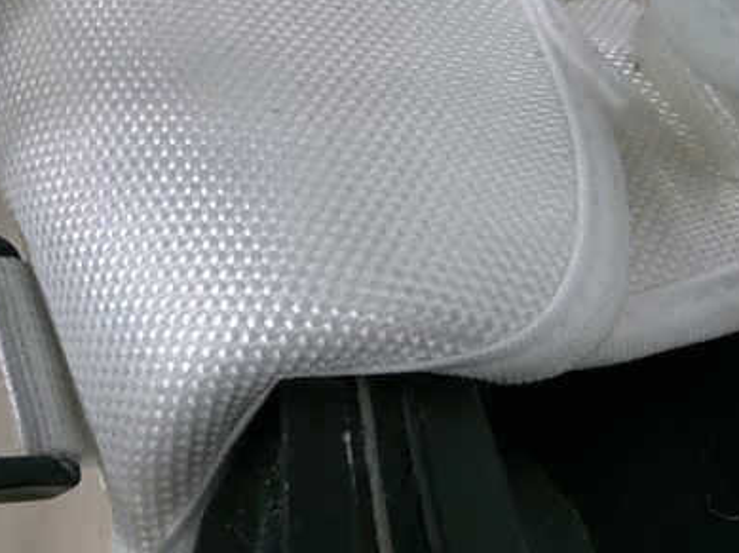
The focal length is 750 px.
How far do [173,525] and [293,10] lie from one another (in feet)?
0.202

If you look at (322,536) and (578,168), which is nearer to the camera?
(322,536)

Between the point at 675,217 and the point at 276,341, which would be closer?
the point at 276,341

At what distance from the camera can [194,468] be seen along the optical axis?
67 millimetres

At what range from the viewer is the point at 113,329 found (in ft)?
0.233

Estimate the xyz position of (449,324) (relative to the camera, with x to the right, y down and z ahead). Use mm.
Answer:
(7, 4, 68)

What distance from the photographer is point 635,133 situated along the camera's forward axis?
0.099m

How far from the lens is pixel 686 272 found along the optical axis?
9.3 cm

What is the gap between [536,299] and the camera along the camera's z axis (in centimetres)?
7.4

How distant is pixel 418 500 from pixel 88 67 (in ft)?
0.201

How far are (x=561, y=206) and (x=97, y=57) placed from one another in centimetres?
5.5

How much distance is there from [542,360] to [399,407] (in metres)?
0.018

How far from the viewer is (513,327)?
0.235ft

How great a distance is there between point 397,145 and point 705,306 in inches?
1.71

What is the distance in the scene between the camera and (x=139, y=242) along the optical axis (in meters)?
0.072

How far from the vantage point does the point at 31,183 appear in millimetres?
83

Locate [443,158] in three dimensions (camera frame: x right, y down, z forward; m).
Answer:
(0.008, -0.012, 0.080)

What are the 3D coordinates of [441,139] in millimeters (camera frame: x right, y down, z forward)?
(8, -15, 82)

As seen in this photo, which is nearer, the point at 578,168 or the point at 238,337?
the point at 238,337

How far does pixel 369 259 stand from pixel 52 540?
80mm

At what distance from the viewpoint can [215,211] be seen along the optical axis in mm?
71
